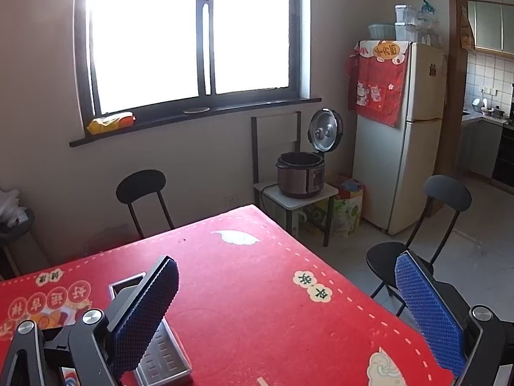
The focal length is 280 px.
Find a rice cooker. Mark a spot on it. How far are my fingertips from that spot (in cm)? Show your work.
Where the fingertips would meet: at (285, 260), depth ≈ 12.9 cm
Rice cooker: at (302, 171), depth ≈ 149.6 cm
Ahead = object depth − fingertip depth = 149.6 − 12.9 = 136.7 cm
Right of the fingertips ≈ 10.1 cm
Down from the fingertips ≈ -10.5 cm
Straight-line distance = √(ahead² + right² + down²) = √(136.7² + 10.1² + (-10.5)²) = 137.5 cm
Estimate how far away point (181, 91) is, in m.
1.445
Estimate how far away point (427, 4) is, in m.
1.326
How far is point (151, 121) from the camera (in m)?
1.262
